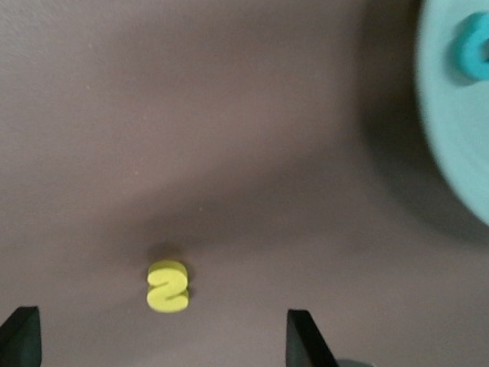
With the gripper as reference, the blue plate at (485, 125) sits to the right.
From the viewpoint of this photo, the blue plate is 18.5 cm away.
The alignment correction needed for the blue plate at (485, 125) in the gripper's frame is 13.7 cm right and 7.3 cm up.
